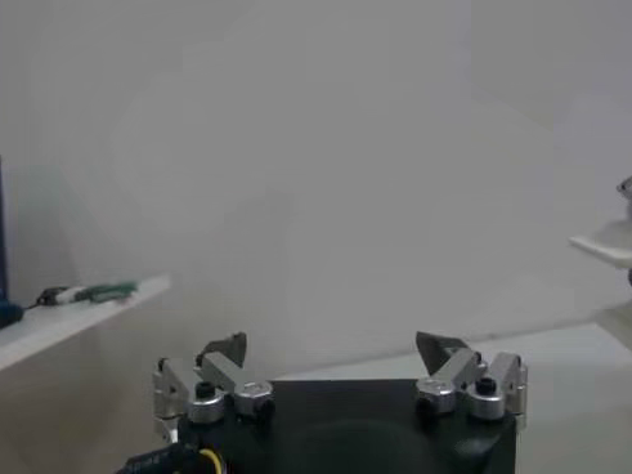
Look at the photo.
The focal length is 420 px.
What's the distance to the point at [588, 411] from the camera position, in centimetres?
41.4
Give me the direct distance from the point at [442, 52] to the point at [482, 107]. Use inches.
3.9
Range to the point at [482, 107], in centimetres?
60.7
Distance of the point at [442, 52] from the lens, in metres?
0.608
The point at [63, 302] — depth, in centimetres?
55.5
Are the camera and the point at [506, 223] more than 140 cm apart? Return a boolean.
False
